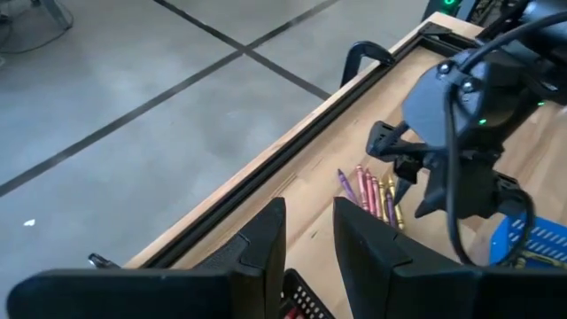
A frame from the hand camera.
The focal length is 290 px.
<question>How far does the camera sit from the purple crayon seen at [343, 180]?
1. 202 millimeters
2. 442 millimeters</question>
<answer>2</answer>
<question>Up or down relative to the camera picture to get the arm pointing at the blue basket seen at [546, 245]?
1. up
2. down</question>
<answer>2</answer>
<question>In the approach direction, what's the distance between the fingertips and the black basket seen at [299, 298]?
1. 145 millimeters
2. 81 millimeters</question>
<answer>1</answer>
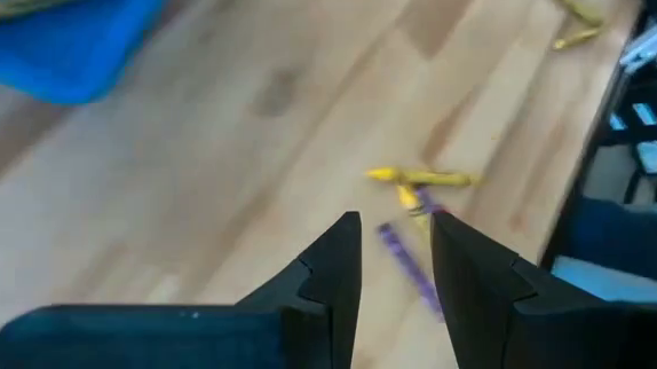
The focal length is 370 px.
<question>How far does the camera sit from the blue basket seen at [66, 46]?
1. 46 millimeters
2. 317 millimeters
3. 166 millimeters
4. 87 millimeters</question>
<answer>3</answer>
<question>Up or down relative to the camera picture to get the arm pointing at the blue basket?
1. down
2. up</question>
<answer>2</answer>
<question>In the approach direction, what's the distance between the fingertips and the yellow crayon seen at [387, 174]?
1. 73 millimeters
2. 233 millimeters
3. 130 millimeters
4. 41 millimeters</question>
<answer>3</answer>
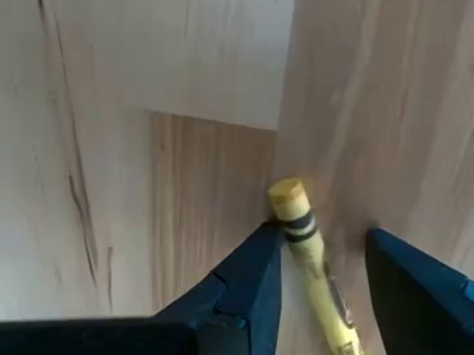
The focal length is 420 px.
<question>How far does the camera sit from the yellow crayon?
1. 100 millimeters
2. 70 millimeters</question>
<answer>1</answer>
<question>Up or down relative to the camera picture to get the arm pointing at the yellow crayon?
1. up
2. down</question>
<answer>1</answer>
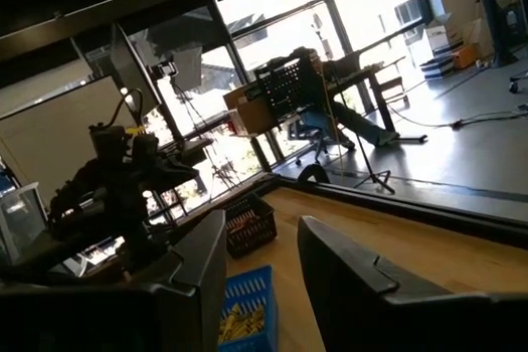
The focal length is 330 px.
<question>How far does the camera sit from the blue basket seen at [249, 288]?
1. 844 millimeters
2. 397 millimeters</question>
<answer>2</answer>
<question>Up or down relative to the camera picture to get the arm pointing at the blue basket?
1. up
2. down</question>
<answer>2</answer>
